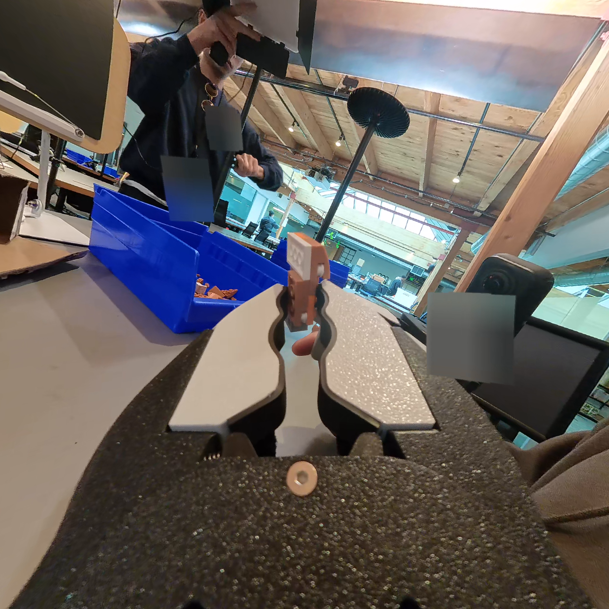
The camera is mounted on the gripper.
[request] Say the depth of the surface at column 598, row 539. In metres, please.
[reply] about 0.150 metres
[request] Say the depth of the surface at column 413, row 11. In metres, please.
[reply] about 1.860 metres
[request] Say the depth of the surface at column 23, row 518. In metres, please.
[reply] about 0.109 metres
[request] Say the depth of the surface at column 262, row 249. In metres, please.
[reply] about 3.158 metres
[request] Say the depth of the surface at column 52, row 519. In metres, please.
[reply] about 0.113 metres
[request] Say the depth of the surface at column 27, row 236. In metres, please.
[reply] about 0.356 metres
